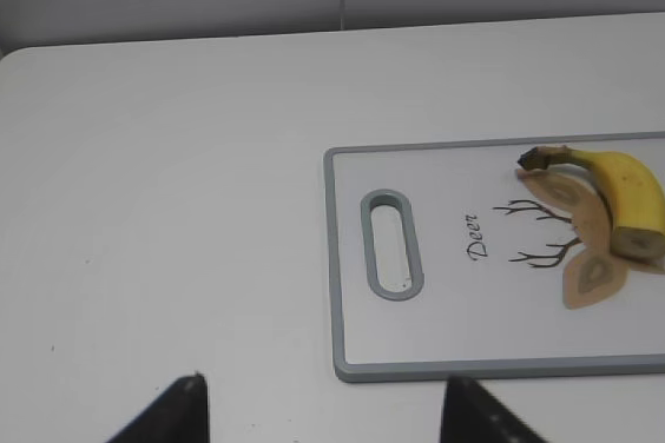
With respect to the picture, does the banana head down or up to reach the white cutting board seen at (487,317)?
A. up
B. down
B.
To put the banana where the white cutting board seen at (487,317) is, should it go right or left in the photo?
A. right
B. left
B.
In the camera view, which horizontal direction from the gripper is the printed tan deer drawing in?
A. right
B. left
A.
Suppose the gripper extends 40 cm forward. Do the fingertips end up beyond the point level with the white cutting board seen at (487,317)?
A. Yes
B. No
A.
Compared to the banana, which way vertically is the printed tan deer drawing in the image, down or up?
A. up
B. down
B.
